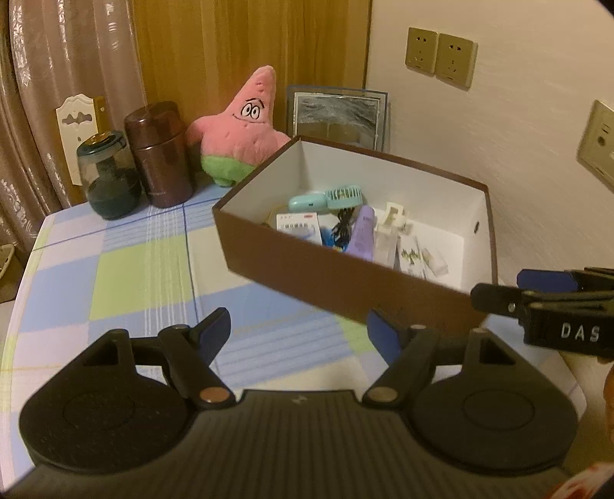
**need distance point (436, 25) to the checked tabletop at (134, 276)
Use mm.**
676 mm

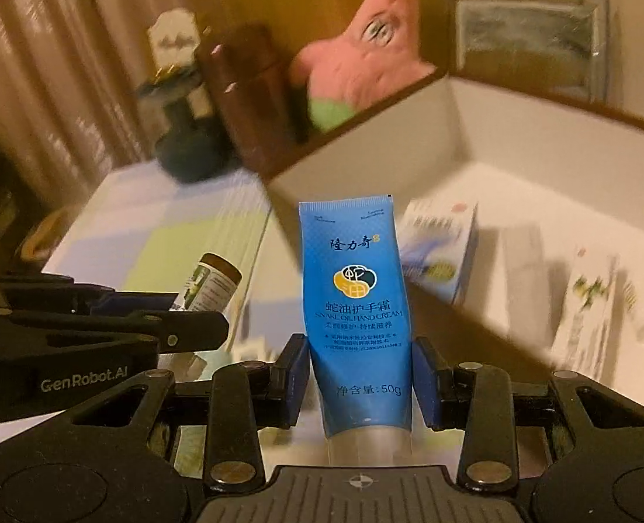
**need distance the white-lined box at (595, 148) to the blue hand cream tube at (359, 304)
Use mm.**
311 mm

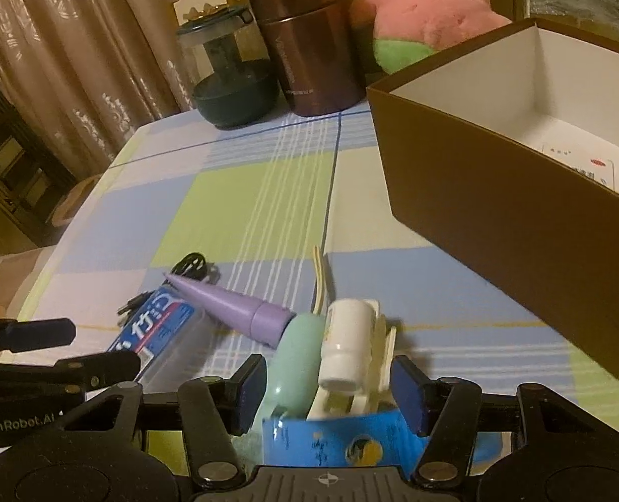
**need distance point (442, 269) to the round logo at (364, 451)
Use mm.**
146 mm

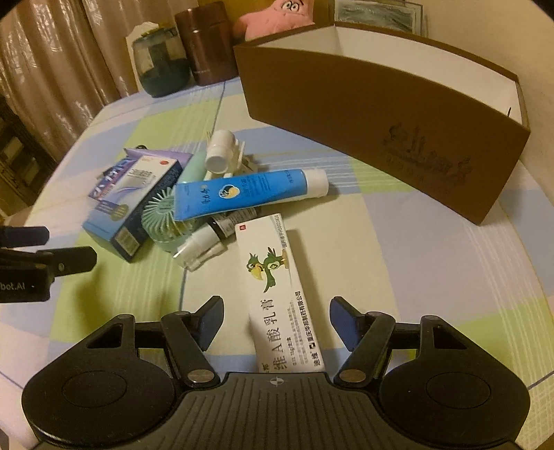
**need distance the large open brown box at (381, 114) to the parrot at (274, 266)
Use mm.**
169 mm

